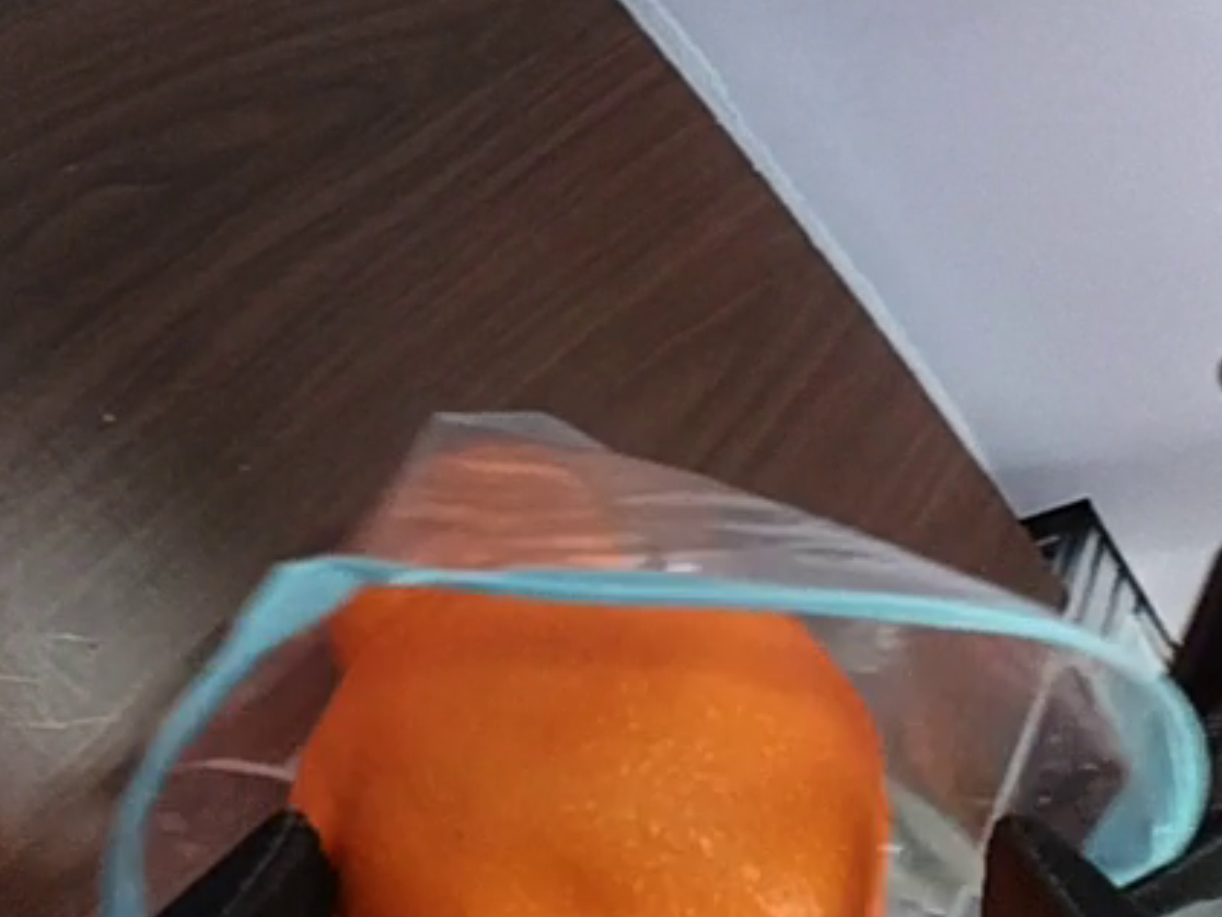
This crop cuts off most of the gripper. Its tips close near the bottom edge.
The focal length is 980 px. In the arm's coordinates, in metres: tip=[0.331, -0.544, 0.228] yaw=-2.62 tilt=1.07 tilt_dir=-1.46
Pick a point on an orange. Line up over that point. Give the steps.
Orange: at (599, 819)
Spot straight below the gripper: (656, 874)
Offset right in the image ≈ -0.012 m
Offset up in the image ≈ 0.005 m
Image right, in the arm's axes = (cos(yaw), sin(yaw)) = (cos(-2.62), sin(-2.62)) = (-0.867, -0.498)
Image up, in the arm's axes = (-sin(yaw), cos(yaw)) = (0.498, -0.867)
Move = offset right · image right + offset up · image up = -0.012 · (-0.867, -0.498) + 0.005 · (0.498, -0.867) = (0.013, 0.002) m
Goal = tip + move = (0.331, -0.544) + (0.013, 0.002) = (0.344, -0.542) m
Distance to move = √(0.013² + 0.002²) = 0.013 m
Lined up already (within 0.02 m)? 0.013 < 0.02, so yes
